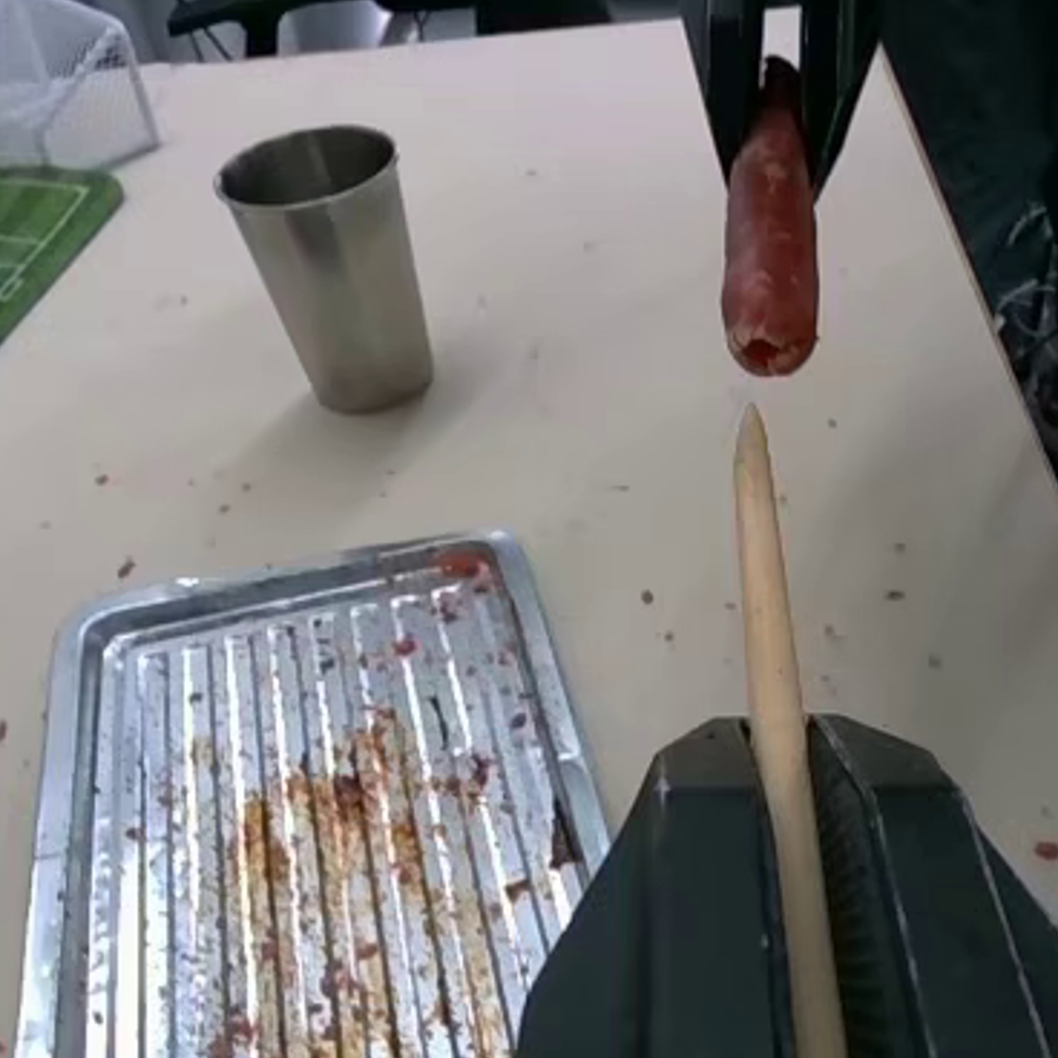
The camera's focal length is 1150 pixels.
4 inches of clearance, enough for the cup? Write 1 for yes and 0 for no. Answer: 1
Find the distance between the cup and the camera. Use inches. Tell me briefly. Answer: Close to 14.9 inches.
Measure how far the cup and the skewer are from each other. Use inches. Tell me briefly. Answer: ~13.3 inches
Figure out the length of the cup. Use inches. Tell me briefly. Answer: I make the cup about 3.9 inches.
